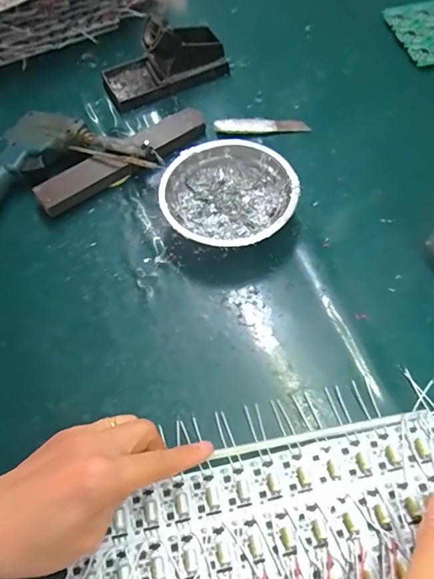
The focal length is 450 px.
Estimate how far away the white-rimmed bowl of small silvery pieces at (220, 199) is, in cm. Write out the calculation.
Edges: (157, 191), (300, 191)
Real span: about 13.8 cm
Span in pixels = 300 - 157 = 143 px
Distance from the camera = focal length * real span / span in pixels = 450 * 13.8 / 143 = 43.4 cm
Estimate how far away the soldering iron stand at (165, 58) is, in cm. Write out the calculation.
Edges: (103, 84), (219, 40)
Real span: about 14.9 cm
Span in pixels = sqrt((219 - 103)^2 + (84 - 40)^2) = 124 px
Distance from the camera = focal length * real span / span in pixels = 450 * 14.9 / 124 = 54.1 cm
